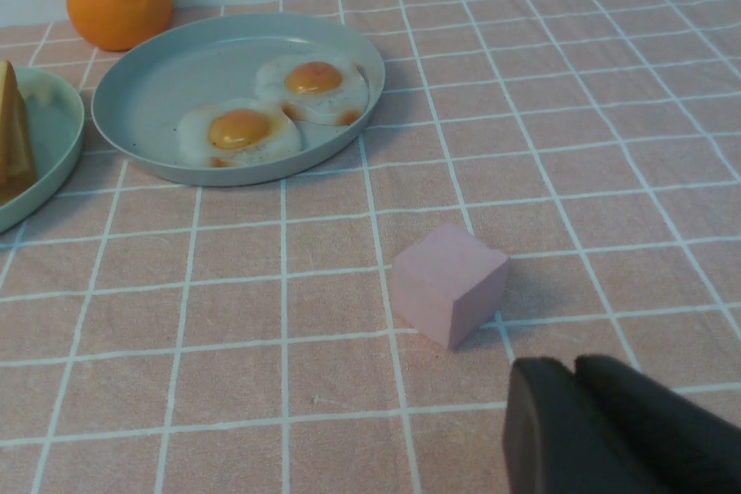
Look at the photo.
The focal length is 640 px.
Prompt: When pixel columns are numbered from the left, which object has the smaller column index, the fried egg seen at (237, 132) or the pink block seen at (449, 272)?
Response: The fried egg.

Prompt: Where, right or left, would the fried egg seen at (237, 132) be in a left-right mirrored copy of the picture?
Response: Right.

